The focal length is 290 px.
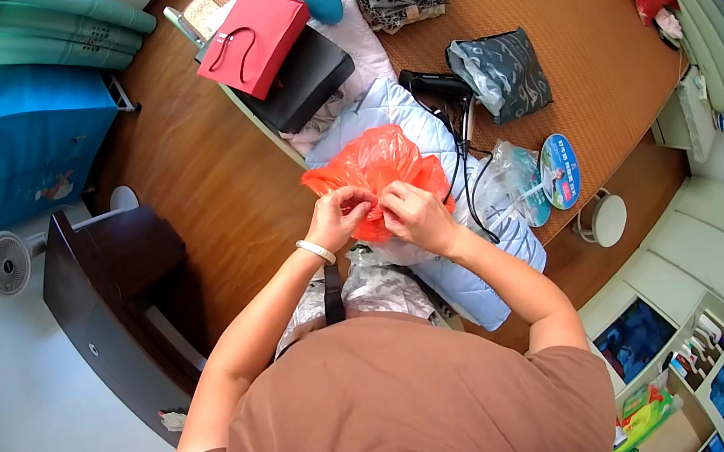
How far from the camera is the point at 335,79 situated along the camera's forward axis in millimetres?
552

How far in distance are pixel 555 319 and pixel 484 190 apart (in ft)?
1.28

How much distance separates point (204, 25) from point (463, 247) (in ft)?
3.23

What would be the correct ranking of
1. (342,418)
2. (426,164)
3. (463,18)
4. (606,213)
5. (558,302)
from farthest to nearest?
(606,213) → (463,18) → (426,164) → (558,302) → (342,418)

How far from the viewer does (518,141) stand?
28.58 inches

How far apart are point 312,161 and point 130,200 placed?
1433 millimetres

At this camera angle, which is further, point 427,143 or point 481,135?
point 481,135

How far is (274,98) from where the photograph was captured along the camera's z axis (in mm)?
531

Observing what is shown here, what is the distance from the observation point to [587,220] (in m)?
1.10

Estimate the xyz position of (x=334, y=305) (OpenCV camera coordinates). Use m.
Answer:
(-0.046, 0.133, 0.467)

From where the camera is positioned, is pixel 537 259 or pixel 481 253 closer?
pixel 481 253

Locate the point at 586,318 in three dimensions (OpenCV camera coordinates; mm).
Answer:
(1278, 511, 1183)

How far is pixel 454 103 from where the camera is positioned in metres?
0.70

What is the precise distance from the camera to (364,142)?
564 millimetres

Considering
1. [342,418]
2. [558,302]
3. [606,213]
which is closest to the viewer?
[342,418]

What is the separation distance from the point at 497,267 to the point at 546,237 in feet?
1.97

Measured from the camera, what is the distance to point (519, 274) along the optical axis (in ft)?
1.18

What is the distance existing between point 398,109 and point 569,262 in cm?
111.3

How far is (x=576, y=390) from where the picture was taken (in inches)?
6.64

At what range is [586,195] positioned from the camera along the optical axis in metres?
0.75

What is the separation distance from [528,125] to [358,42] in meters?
0.54

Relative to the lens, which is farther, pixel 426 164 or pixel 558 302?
pixel 426 164

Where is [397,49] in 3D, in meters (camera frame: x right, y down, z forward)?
(0.103, -0.488, 0.677)
